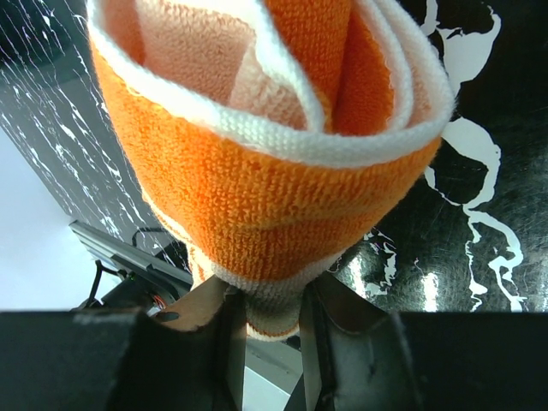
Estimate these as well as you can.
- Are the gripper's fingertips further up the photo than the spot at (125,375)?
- Yes.
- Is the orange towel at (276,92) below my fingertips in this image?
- No.
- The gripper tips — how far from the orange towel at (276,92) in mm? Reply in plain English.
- It measures 89 mm.
